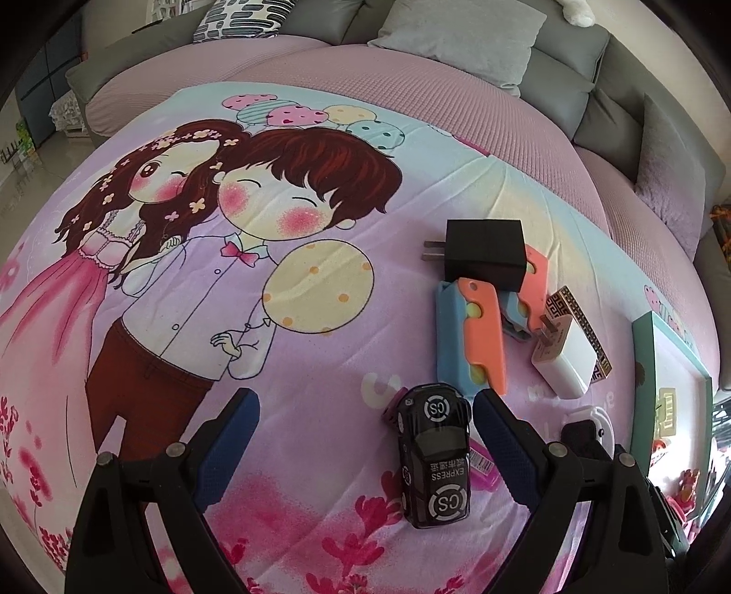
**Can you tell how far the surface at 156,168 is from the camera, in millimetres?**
172 mm

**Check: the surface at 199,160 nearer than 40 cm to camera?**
yep

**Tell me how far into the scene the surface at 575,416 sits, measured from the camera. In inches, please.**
6 in

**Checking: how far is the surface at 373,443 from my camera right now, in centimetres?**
13 cm

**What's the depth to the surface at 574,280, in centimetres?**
20 cm

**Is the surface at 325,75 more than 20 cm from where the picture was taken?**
yep

